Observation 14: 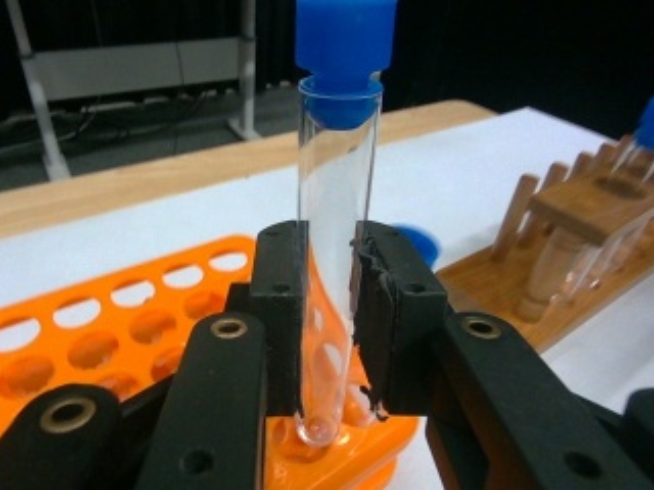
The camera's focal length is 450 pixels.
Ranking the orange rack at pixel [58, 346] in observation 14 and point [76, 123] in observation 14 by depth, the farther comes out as point [76, 123] in observation 14.
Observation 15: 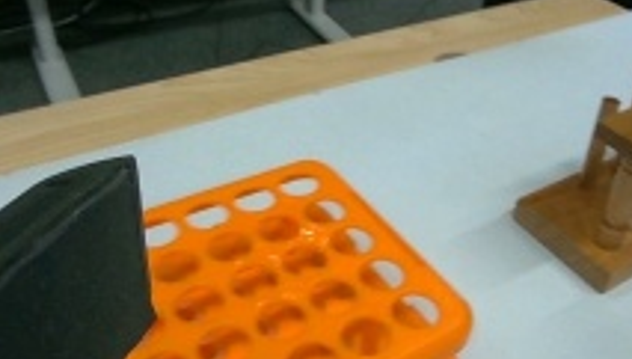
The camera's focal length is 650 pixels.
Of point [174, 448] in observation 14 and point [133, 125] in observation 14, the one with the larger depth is point [133, 125] in observation 14.
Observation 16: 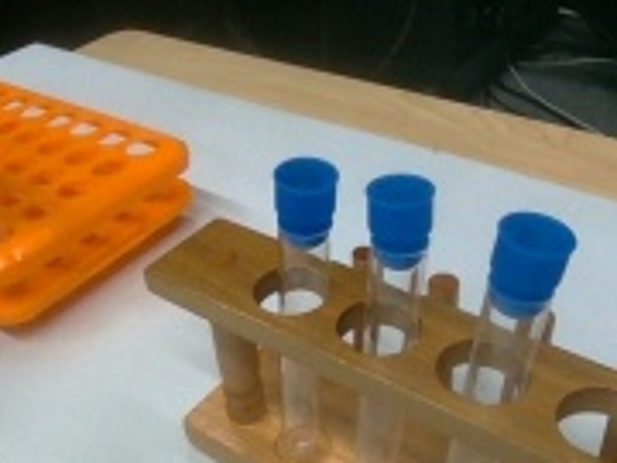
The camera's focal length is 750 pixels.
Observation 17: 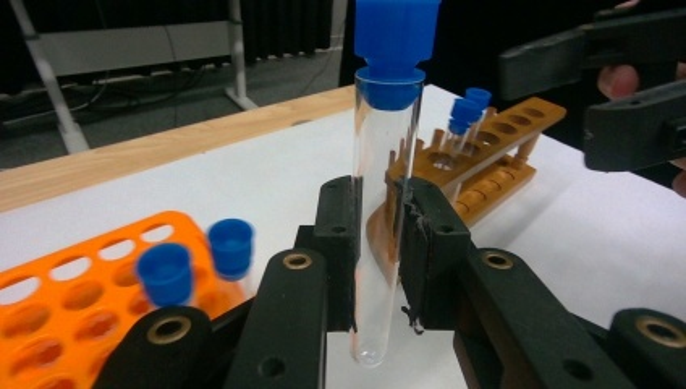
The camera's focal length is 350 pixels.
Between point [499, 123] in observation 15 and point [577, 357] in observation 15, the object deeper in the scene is point [499, 123] in observation 15.
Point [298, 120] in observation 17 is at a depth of four hundred eighty-six millimetres.
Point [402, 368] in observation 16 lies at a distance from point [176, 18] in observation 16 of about one thousand six hundred sixty-three millimetres.
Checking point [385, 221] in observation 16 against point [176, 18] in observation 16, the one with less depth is point [385, 221] in observation 16.
